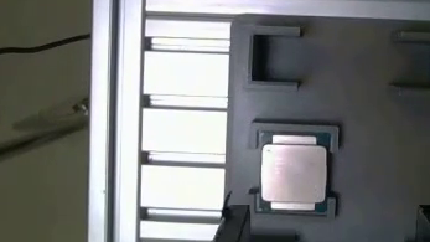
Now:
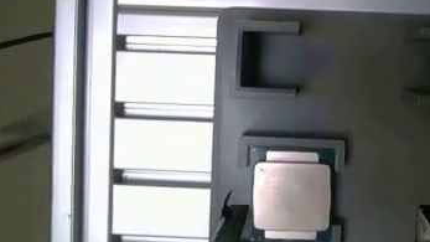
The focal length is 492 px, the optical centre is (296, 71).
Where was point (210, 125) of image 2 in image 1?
[224, 114]
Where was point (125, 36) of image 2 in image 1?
[151, 38]
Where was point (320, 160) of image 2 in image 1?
[318, 143]
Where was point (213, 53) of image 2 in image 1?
[227, 53]
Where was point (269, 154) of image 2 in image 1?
[275, 138]
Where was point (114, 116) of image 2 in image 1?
[142, 106]
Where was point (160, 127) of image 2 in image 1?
[181, 115]
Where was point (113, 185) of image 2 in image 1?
[141, 165]
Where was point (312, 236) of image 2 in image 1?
[311, 207]
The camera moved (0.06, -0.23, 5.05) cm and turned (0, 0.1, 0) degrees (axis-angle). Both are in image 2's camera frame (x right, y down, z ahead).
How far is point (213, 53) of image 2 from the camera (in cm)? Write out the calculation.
Same point in image 1: (227, 53)
Lens distortion: small
With the camera's turn undone = (227, 53) rotated by (0, -0.1, 0) degrees = (226, 53)
Shift in x = 226 − 213 = 13 px
Pixels from centre = 226 − 296 = -70 px
Depth = (focal length × move right − pixels from centre × move ahead) / shift = (492 × 0.06 − (-70) × 5.05) / 13 = (29.52 − (-353.5)) / 13 = 383.02 / 13 = 29.5 cm
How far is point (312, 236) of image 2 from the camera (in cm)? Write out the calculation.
Same point in image 1: (311, 207)
Lens distortion: small
With the camera's turn undone = (311, 207) rotated by (0, -0.1, 0) degrees = (310, 207)
Shift in y = 207 − 236 = -29 px
Pixels from centre = 207 − 71 = 136 px
Depth = (focal length × move down − pixels from centre × move ahead) / shift = (492 × (-0.23) − 136 × 5.05) / (-29) = (-113.16 − 686.8) / (-29) = -799.96 / (-29) = 27.6 cm
